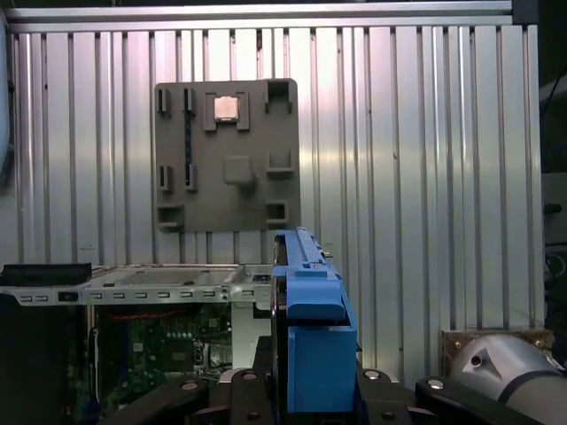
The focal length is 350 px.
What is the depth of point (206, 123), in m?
0.501
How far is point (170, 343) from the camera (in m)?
0.495
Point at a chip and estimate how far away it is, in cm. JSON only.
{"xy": [226, 108], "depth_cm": 49.8}
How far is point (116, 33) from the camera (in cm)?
51.8
